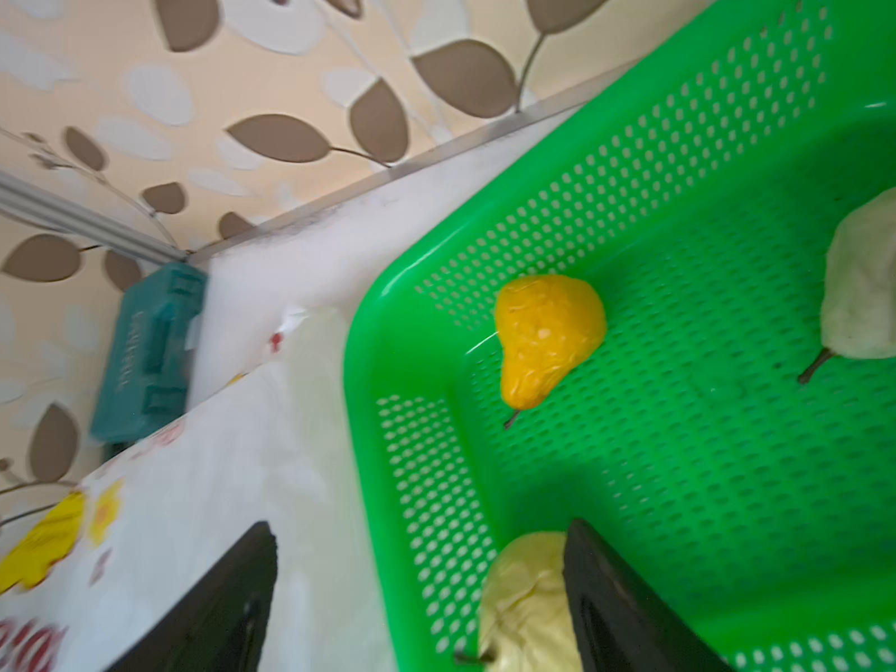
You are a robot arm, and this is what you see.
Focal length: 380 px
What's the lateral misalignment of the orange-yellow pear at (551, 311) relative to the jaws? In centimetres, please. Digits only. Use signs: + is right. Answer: +8.0
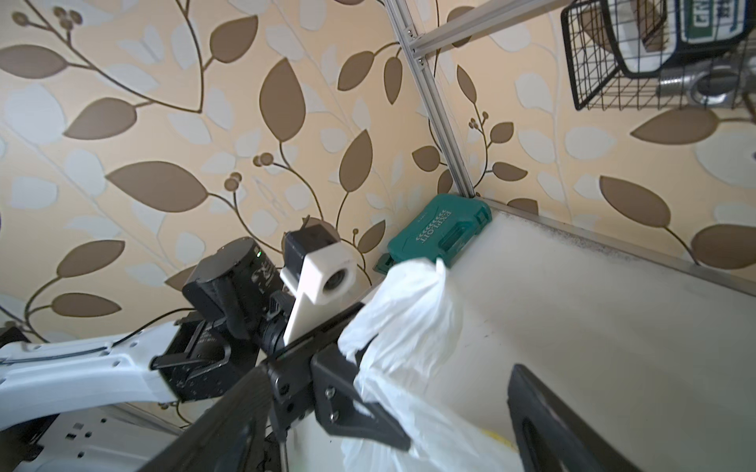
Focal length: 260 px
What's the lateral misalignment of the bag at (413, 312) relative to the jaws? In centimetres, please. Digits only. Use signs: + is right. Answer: +1.7
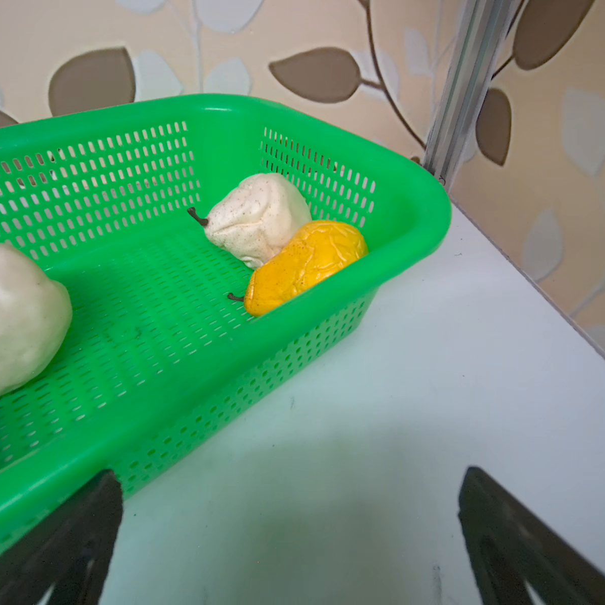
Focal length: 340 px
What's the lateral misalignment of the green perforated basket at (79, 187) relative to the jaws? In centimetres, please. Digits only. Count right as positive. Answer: -16.6
